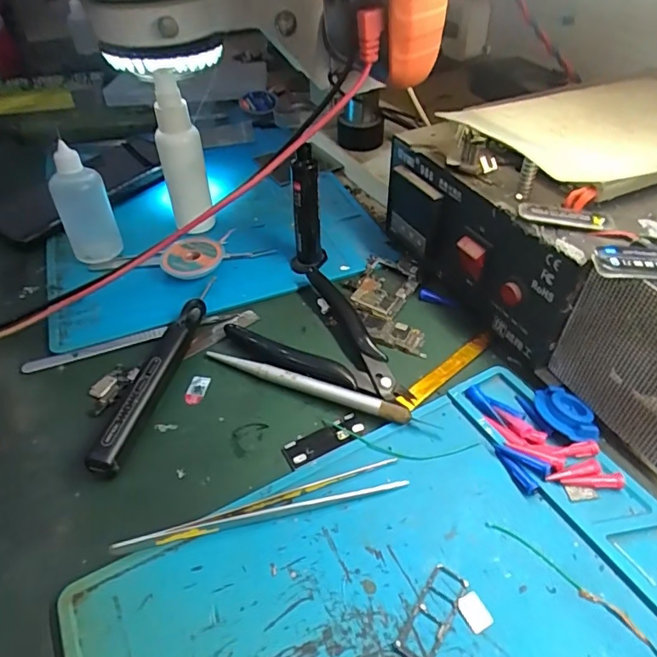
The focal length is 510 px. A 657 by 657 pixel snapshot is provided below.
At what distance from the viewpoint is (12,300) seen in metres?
0.355

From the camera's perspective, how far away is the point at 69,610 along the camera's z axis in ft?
0.672

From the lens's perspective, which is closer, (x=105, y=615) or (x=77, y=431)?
(x=105, y=615)

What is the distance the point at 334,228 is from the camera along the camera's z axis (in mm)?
408

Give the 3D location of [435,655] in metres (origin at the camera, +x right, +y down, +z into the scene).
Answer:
(0.041, 0.125, 0.193)

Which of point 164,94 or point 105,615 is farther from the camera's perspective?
point 164,94

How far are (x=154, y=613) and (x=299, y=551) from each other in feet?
0.207

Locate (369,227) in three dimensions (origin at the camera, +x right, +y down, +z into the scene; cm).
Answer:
(3.3, -8.0, 40.1)

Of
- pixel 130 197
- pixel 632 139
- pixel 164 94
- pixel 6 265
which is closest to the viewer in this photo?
pixel 632 139

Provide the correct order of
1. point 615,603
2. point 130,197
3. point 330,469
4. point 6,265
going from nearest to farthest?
point 615,603, point 330,469, point 6,265, point 130,197

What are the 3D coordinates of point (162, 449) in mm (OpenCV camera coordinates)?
(-86, 63, 264)

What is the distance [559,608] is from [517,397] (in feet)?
0.351

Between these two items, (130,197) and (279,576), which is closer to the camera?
(279,576)

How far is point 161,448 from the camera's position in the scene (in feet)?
0.869

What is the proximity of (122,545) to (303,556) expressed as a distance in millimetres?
78

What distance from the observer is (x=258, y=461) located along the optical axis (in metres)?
0.259

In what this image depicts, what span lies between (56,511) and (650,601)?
0.264 m

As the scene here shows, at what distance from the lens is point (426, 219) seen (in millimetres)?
324

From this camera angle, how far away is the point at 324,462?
254 millimetres

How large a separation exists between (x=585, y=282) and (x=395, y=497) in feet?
0.448

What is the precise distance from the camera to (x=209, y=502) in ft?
0.790

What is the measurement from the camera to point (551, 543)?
0.223 metres

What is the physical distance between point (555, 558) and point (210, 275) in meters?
0.263
